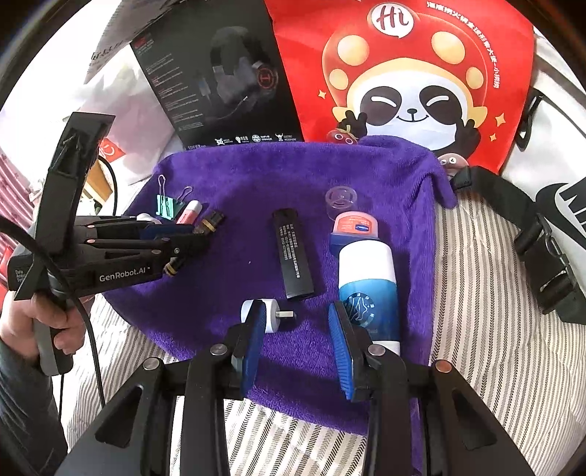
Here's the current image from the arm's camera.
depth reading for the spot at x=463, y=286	5.3 inches
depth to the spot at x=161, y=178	10.5 inches
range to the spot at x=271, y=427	4.4 inches
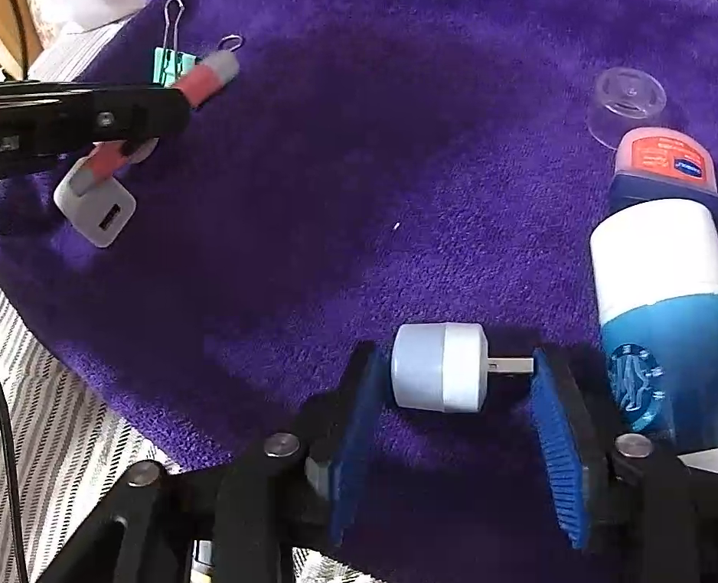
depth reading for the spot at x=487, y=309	5.2 inches
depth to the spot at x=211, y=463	4.1 inches
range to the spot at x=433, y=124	6.5 inches
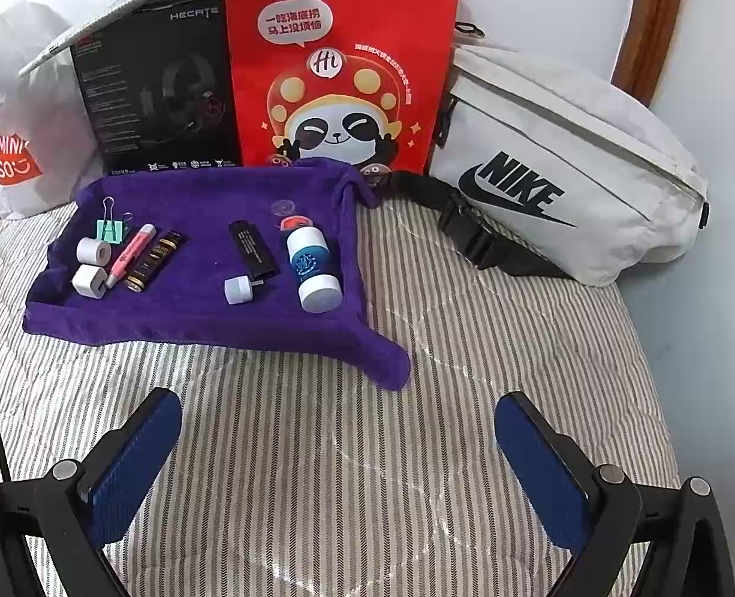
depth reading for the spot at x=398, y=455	10.1 inches
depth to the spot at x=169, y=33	10.8 inches
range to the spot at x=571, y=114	11.2 inches
